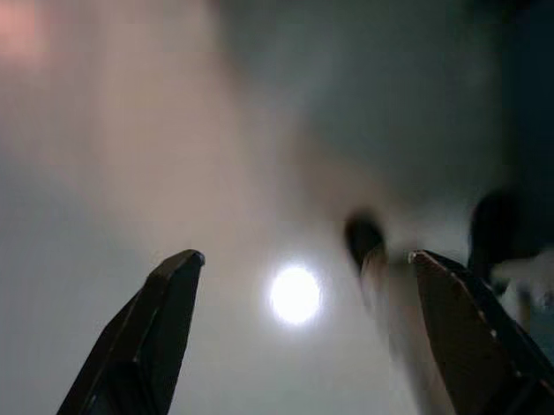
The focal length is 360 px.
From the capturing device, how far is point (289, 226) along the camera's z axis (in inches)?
24.08

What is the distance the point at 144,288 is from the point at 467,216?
65.4 cm

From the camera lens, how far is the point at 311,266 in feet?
2.036

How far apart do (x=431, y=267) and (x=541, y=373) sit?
38 millimetres

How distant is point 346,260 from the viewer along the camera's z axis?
622 millimetres

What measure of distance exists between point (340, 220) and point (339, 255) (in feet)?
0.203

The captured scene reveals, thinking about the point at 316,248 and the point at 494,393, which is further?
the point at 316,248

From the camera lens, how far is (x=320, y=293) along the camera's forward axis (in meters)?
0.629

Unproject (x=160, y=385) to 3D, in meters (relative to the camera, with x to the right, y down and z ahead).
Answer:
(-0.025, 0.037, 0.075)

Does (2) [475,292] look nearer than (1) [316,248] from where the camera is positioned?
Yes

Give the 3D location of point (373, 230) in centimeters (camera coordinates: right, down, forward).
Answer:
(16.5, 3.9, 61.1)

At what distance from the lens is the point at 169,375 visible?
80 millimetres

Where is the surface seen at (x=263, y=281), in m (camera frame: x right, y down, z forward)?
(-0.024, 0.129, 0.626)

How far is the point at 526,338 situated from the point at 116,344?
0.080m

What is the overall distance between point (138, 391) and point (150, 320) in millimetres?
13

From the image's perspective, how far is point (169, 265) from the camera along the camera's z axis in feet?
0.306

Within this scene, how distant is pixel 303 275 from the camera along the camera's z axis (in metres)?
0.622

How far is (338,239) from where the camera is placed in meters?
0.616

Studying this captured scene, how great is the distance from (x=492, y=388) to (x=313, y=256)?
553 mm

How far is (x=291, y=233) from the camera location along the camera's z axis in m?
0.614
